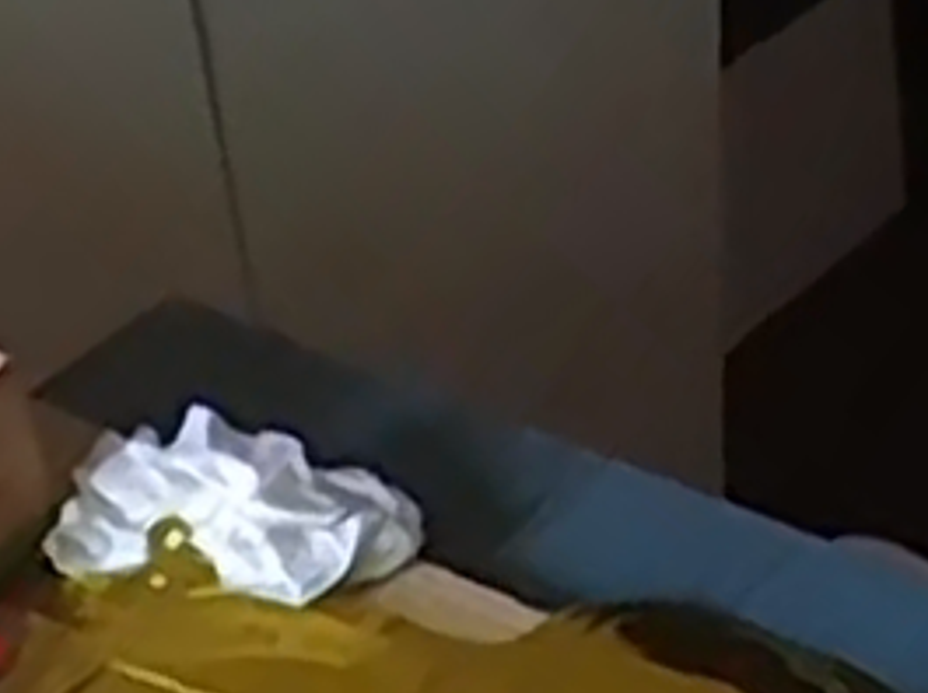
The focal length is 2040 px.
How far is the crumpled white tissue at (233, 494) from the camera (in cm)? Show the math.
Opposite edges: (64, 501), (423, 544)
Physical size ≈ 11.6 cm
Size in the image = √((423 - 64)² + (544 - 501)²) = 362 px
Distance = focal length · physical size / size in the image = 2040 · 11.6 / 362 = 65.4 cm
